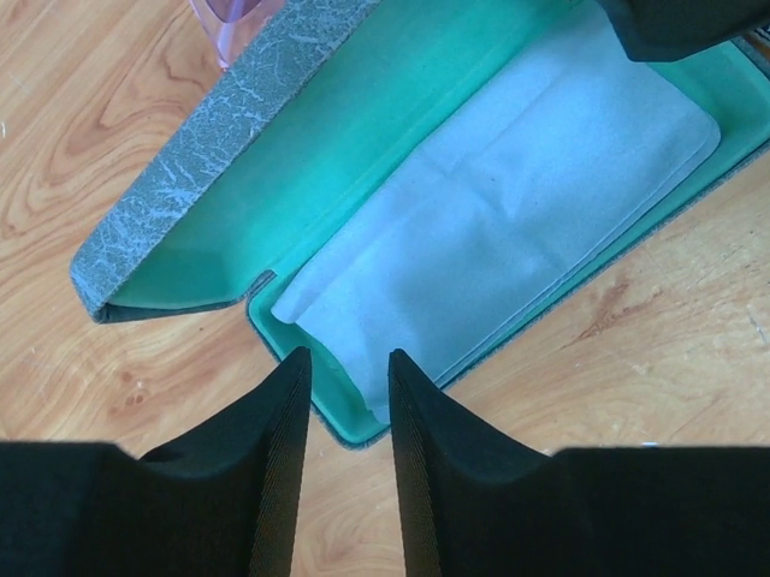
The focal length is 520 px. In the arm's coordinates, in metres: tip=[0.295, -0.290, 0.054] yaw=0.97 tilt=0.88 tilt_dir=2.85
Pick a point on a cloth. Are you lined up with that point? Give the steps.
Cloth: pixel (576, 138)
Going straight down, the gripper lands at: (383, 342)
Error right in the image ≈ 0.060 m
Error up in the image ≈ 0.066 m
Image right, in the arm's axes = (cos(yaw), sin(yaw)) = (cos(0.97), sin(0.97)) = (0.565, 0.825)
Image up, in the arm's axes = (-sin(yaw), cos(yaw)) = (-0.825, 0.565)
Move = error right × image right + error up × image up = 0.060 × (0.565, 0.825) + 0.066 × (-0.825, 0.565) = (-0.021, 0.087) m
Goal = tip + move = (0.295, -0.290) + (-0.021, 0.087) = (0.274, -0.203) m
Length of the move = √((-0.021)² + 0.087²) = 0.089 m
Lined up (within 0.02 m)? 0.089 ≥ 0.02, so no
